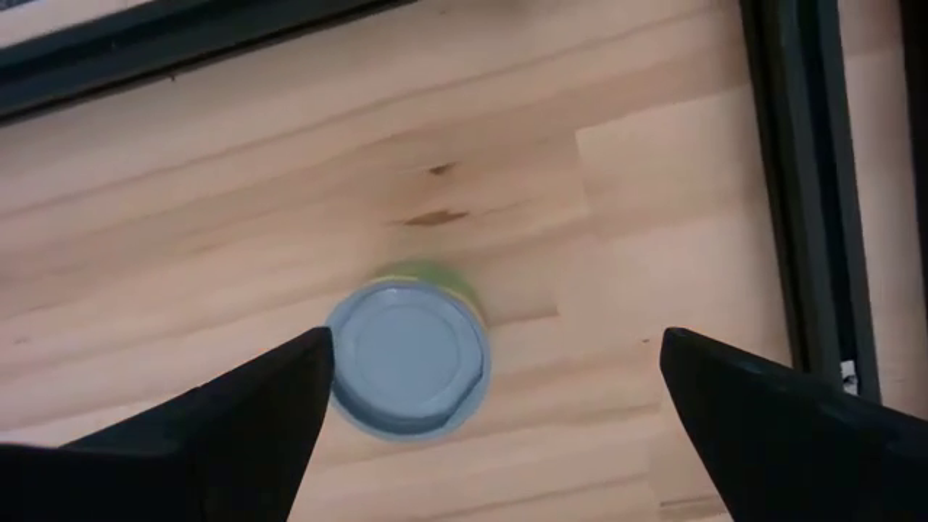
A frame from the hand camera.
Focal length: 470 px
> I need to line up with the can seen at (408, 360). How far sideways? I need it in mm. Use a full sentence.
The horizontal offset in the image from the tool tip to the can seen at (408, 360) is 31 mm to the left.
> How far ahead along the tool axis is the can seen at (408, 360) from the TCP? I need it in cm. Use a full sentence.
The gripper's remaining advance to be level with the can seen at (408, 360) is 6.4 cm.
